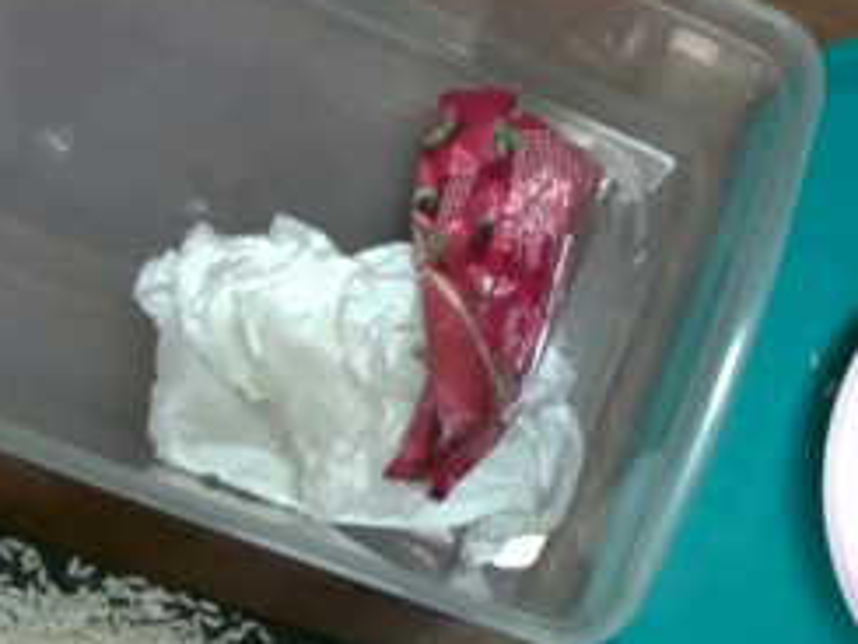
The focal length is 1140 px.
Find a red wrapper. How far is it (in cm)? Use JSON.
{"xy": [506, 176], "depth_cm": 35.9}
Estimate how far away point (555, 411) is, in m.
0.369
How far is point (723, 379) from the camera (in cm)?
31.9
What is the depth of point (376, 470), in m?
0.345
